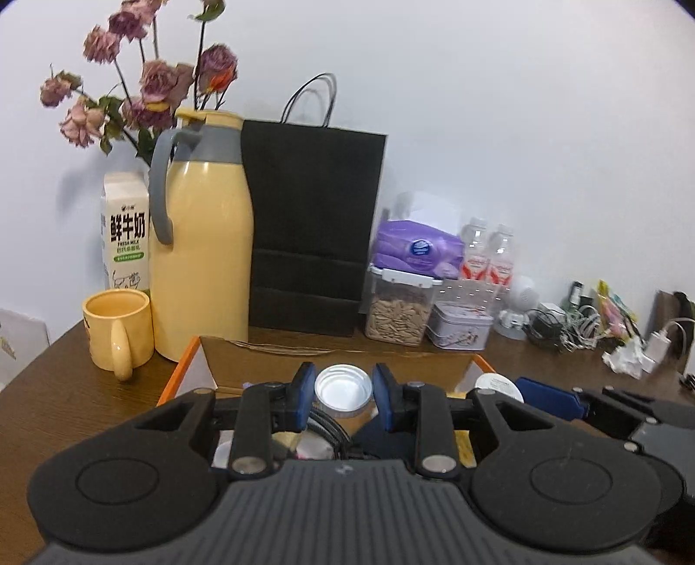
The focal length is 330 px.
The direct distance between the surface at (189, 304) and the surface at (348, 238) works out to 25.1cm.
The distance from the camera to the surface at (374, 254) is 49.6cm.
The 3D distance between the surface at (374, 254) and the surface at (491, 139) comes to 35.6cm.
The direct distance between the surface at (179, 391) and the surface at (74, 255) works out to 60.3cm.
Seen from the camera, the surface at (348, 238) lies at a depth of 48.8cm.
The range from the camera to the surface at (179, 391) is 23.8cm.
